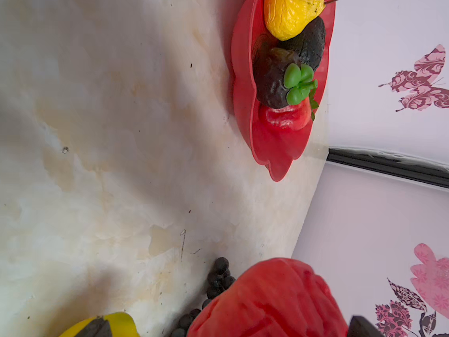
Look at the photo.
Suppose the image is cut in two down the middle and only the right piece is saved. Is the yellow pear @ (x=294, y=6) in the saved piece? yes
Would it be wrong to say the yellow pear is in the right half of the picture? no
